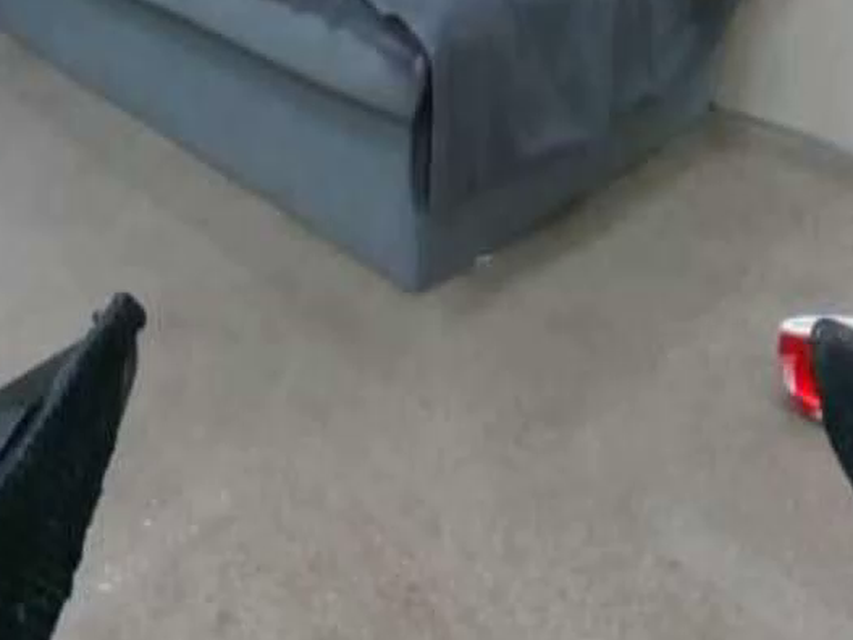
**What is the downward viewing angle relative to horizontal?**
~30°

